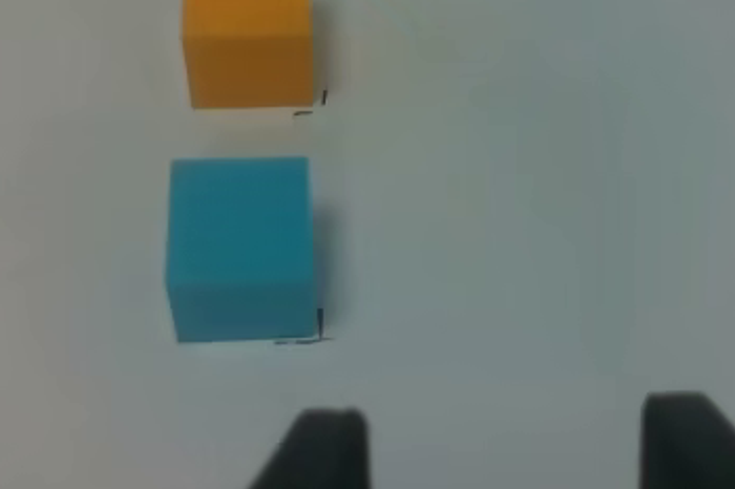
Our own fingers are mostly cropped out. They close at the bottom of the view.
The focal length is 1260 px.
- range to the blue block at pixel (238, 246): 35 cm
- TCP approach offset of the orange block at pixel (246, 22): 28 cm
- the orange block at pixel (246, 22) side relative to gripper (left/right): Left
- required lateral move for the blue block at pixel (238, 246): Left
